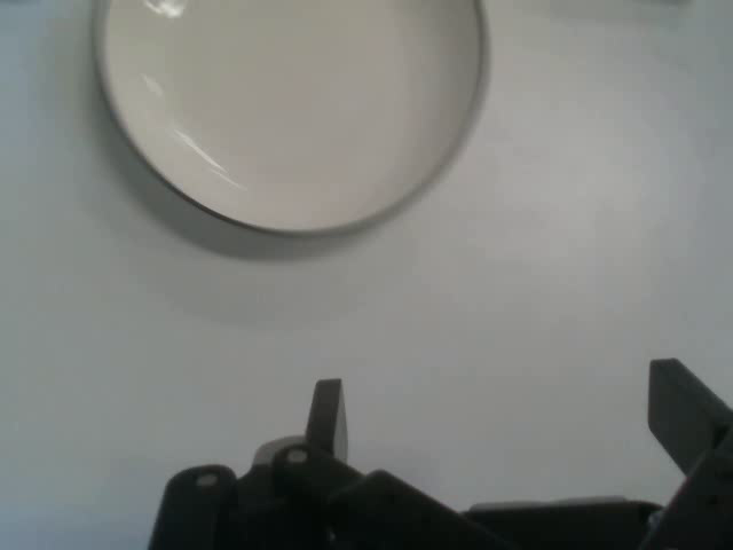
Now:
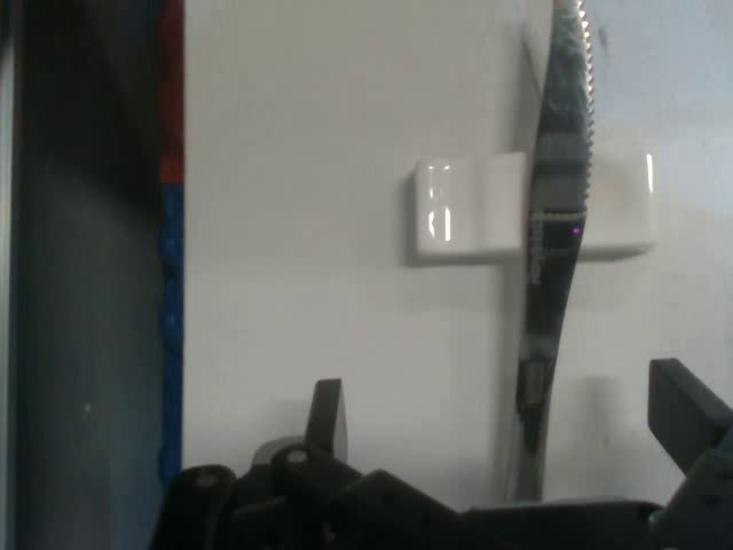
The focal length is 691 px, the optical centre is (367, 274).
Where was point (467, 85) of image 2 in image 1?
out of view
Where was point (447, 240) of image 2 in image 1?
out of view
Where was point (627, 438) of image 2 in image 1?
[29, 120]
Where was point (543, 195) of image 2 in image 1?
out of view
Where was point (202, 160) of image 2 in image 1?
out of view
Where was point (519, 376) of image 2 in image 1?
out of view
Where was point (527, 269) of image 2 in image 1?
out of view
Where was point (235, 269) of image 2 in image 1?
out of view
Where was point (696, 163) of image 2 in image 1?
out of view
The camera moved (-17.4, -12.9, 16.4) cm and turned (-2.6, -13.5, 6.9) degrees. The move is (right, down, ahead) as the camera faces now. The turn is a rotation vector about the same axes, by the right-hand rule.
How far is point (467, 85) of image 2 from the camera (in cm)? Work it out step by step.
Match in image 1: out of view, so can't triangulate
Depth by eye ≈ 23.6 cm
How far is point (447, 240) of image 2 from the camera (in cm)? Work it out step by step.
Match in image 1: out of view, so can't triangulate
Depth by eye ≈ 22.4 cm
